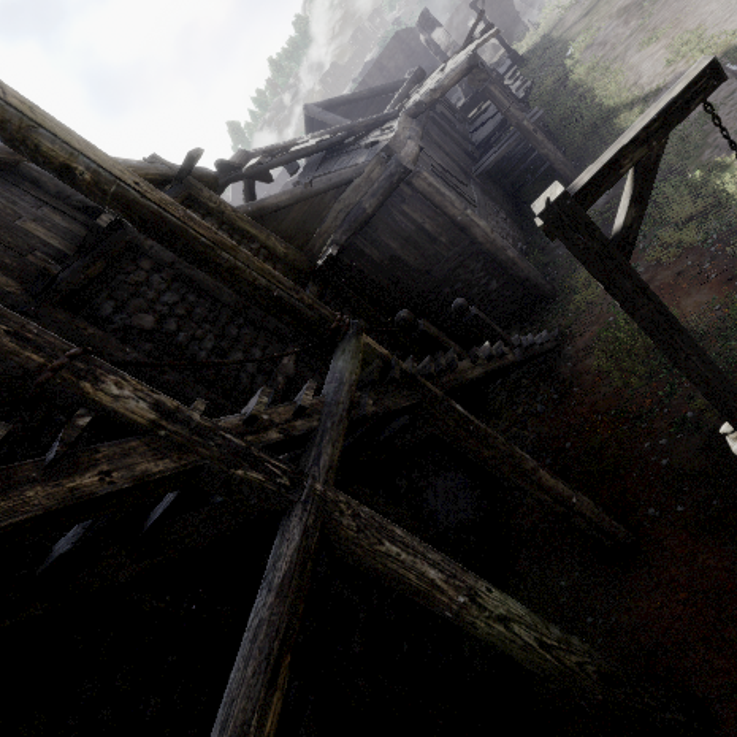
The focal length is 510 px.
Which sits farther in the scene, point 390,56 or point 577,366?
point 390,56

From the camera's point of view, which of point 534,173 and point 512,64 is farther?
point 512,64

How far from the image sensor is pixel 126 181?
4.75 meters

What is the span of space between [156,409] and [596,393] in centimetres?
854

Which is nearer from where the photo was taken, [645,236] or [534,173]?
[645,236]

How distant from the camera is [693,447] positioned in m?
7.18

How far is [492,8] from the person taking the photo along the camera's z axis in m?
49.1

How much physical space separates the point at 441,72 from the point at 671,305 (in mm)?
11047

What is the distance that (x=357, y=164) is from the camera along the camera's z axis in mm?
12677

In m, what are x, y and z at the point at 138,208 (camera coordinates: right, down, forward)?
(-2.01, -1.38, 4.77)

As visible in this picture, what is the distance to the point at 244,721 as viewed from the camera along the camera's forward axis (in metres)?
2.32

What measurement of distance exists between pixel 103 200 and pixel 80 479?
296cm

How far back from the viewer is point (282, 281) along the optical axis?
5289 mm

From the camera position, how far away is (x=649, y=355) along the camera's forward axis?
9.14m

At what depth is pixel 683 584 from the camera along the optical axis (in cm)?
597

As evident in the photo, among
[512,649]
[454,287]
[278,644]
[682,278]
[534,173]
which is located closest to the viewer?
[278,644]

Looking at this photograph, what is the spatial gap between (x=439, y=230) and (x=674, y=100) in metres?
9.18

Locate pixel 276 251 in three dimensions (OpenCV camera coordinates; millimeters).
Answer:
(-1746, -2220, 10275)

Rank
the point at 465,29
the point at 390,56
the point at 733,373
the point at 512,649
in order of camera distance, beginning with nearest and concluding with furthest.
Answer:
1. the point at 512,649
2. the point at 733,373
3. the point at 390,56
4. the point at 465,29

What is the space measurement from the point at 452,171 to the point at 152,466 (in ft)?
46.1

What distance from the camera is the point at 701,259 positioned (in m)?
9.69

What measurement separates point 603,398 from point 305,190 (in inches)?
335

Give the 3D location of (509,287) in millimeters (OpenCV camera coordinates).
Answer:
(3700, -2032, 13227)
